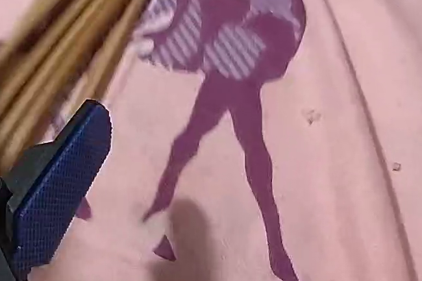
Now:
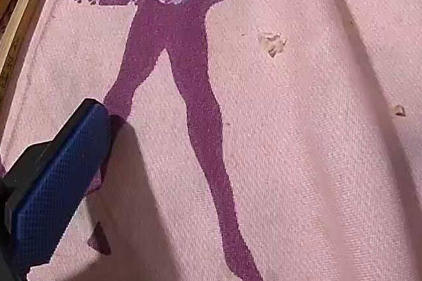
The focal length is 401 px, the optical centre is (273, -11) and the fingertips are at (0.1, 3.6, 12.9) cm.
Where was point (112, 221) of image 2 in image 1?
[178, 234]
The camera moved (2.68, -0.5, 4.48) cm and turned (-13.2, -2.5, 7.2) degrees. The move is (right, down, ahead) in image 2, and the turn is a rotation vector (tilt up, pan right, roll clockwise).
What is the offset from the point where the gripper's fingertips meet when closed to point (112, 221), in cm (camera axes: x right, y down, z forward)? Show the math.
Match in image 1: (178, 234)
Lens distortion: too large to triangulate
Estimated depth ~ 9.1 cm
Right of the camera ~ -4.4 cm
Down from the camera ~ 6.4 cm
Offset = (right, down, depth) - fingertips = (-4.4, 6.4, 9.1) - (0.1, 3.6, 12.9) = (-4.5, 2.8, -3.8) cm
Between the fingers? maybe
